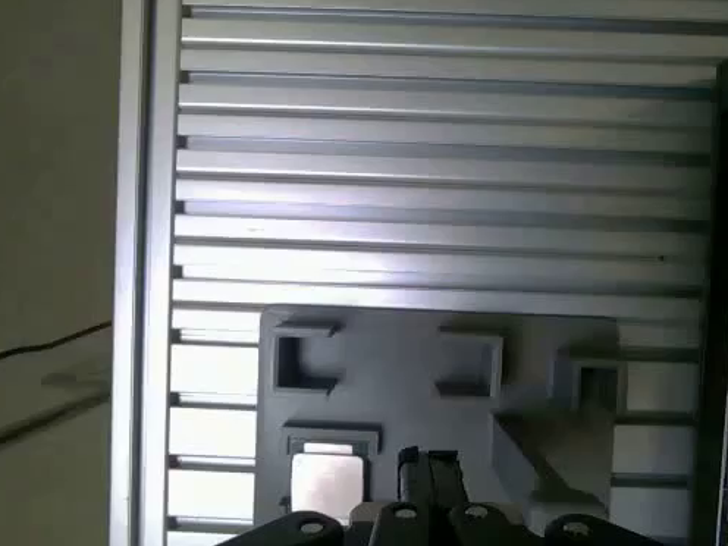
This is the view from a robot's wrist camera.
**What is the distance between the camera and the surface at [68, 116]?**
1200 millimetres

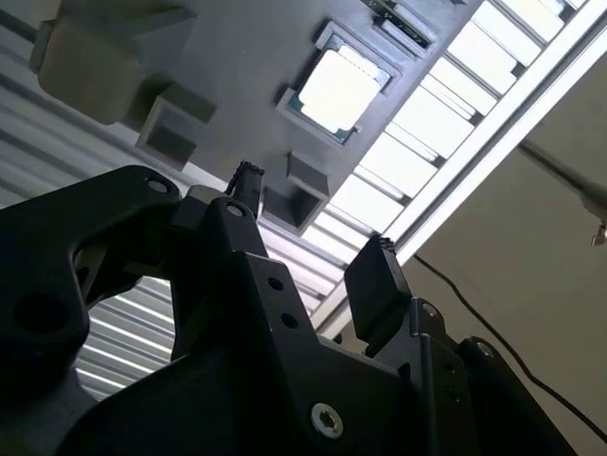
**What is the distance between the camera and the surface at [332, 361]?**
76 millimetres

